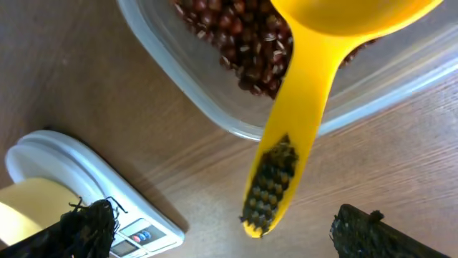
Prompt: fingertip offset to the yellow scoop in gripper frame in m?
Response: right 0.037 meters / up 0.071 meters / forward 0.017 meters

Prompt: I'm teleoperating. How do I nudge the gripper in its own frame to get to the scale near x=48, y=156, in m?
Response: left 0.190 meters / down 0.056 meters / forward 0.136 meters

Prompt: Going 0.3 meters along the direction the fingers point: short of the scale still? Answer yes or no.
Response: no

